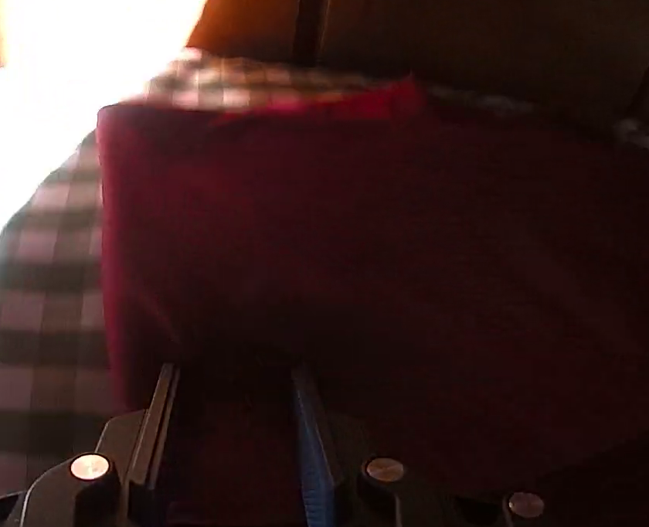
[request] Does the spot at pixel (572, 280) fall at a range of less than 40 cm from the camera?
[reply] Yes.
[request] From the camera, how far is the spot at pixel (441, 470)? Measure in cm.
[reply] It's 12.4 cm away.
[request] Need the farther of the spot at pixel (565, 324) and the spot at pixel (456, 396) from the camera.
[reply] Farther: the spot at pixel (565, 324)
